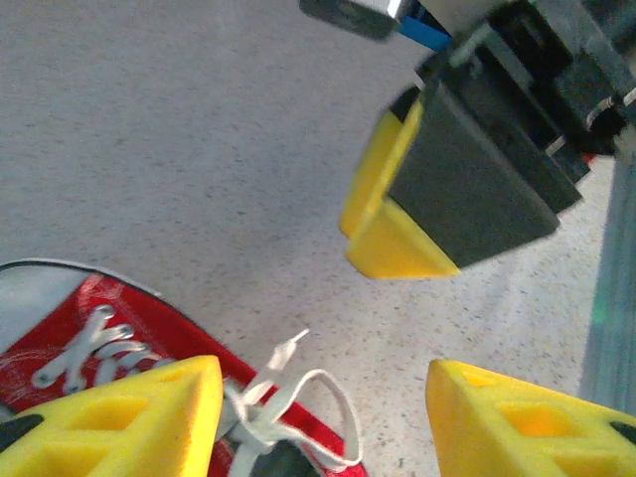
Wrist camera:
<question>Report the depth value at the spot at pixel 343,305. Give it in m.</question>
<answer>approx. 0.288 m</answer>
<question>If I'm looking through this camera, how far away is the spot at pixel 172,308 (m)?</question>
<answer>approx. 0.233 m</answer>
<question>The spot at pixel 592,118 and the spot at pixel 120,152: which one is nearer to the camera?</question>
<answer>the spot at pixel 592,118</answer>
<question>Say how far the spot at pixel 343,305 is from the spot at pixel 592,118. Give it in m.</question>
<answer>approx. 0.205 m</answer>
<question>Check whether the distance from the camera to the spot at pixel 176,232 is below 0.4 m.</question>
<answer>yes</answer>
